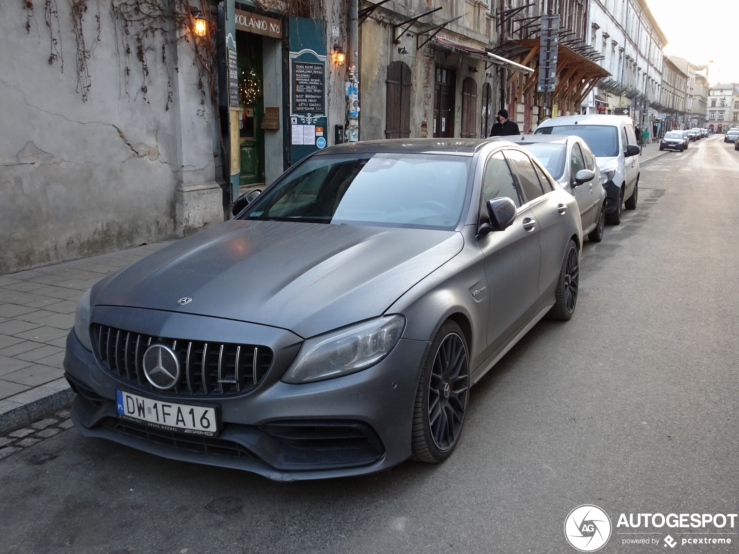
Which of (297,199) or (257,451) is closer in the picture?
(257,451)

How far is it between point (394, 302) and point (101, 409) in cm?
143

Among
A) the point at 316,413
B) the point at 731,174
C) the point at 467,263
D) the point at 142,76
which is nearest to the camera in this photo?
the point at 316,413

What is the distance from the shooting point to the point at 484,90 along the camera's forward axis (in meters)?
22.5

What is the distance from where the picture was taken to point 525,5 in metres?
22.0

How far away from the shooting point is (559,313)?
5.69 metres

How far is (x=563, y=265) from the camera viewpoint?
5.47 m

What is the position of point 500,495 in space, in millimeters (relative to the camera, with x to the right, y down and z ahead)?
(587, 983, 3057)

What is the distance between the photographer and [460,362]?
347 cm

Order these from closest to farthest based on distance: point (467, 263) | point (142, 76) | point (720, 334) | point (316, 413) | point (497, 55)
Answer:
point (316, 413), point (467, 263), point (720, 334), point (142, 76), point (497, 55)

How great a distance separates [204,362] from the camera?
2.81 meters

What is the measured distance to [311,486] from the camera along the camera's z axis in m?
3.13

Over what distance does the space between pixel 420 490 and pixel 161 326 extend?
54.0 inches

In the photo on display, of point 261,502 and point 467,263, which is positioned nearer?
point 261,502

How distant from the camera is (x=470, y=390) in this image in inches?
172

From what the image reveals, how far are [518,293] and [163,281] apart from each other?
2.21 meters

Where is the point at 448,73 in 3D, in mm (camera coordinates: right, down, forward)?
(2305, -5921, 19797)

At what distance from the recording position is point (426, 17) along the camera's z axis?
17062mm

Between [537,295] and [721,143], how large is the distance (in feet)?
283

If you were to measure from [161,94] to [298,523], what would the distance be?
24.7 feet

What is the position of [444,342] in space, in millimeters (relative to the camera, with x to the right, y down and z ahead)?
(357, 314, 3256)

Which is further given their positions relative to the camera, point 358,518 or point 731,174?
point 731,174

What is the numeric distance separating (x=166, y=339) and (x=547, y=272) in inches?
120
